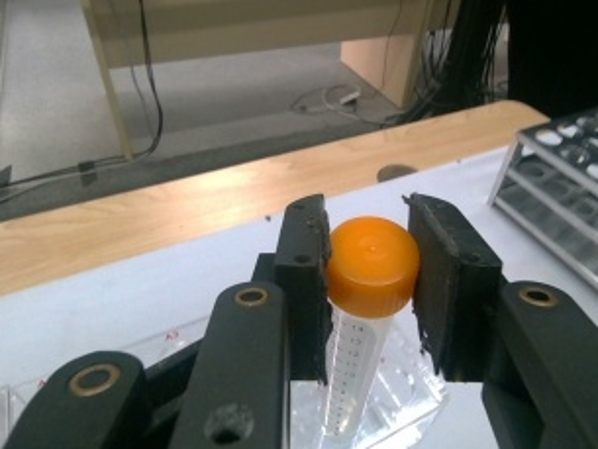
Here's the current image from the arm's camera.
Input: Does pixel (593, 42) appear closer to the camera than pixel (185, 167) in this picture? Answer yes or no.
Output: Yes.
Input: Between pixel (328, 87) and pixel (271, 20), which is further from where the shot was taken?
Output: Looking at pixel (271, 20) and pixel (328, 87), the one further back is pixel (328, 87).
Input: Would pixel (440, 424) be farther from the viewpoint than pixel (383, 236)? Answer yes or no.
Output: Yes.
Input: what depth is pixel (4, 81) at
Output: The distance from the camera to pixel (4, 81) is 6.3 feet.
